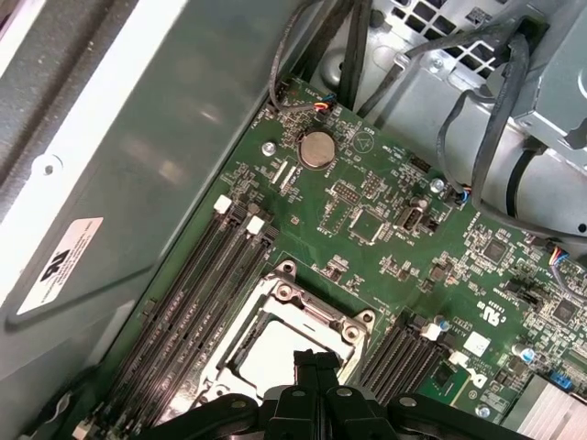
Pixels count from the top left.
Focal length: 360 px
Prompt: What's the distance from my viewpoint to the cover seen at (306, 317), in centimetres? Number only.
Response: 20.7

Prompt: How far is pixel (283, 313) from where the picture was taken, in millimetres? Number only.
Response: 207

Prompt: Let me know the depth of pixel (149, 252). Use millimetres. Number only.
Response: 180

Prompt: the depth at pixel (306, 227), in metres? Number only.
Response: 0.212

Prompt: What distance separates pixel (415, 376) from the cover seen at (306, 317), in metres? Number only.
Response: 0.075

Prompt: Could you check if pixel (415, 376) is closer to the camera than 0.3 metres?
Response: Yes

